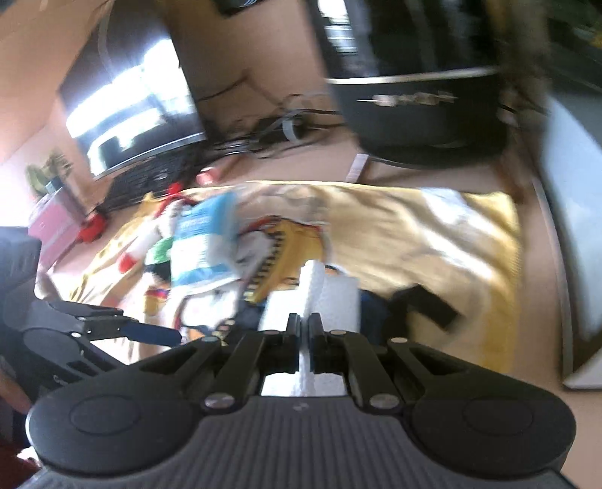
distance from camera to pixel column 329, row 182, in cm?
The camera is 36cm from pixel column 329, row 182.
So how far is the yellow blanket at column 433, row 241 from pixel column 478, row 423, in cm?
Best guess: 22cm.
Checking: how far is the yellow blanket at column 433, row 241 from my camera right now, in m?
It's 0.24m away.
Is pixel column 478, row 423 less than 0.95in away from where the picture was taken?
no
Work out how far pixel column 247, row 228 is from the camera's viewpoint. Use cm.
Somewhere near 35cm.
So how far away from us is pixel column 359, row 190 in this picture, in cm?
Roughly 33cm from the viewpoint.
